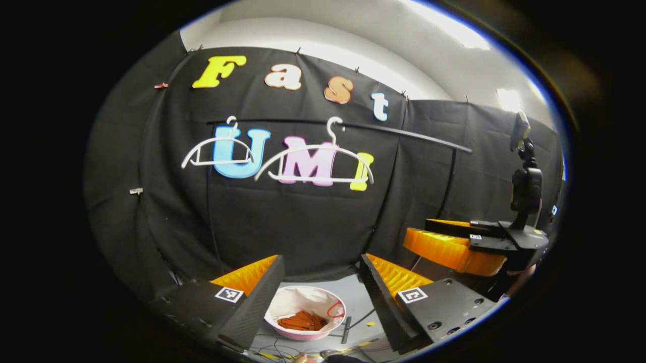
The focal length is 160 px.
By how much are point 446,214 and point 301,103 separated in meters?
1.217

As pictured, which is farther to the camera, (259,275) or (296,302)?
(296,302)

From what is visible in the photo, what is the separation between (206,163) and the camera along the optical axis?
0.414 metres

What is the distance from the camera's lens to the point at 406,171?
1.200 metres

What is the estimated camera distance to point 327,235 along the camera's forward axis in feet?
3.892

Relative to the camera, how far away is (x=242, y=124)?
30.19 inches

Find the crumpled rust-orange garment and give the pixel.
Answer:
(302, 320)

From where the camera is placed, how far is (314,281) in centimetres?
119.1

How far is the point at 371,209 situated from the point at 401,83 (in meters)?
1.549

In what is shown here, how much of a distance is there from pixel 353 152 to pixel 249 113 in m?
0.737

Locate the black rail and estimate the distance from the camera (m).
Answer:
(351, 125), 0.403 m

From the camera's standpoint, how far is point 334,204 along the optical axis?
114.6cm

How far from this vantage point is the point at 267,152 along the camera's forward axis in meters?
0.867

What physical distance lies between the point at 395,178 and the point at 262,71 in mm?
1336

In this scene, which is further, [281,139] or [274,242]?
[274,242]

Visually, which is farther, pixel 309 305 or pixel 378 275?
pixel 309 305

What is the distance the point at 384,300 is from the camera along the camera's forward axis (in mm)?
71

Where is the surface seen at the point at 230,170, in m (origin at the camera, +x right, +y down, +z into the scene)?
(-0.524, -0.092, 0.806)

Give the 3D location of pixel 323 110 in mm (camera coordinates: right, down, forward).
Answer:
(3, -545, 948)
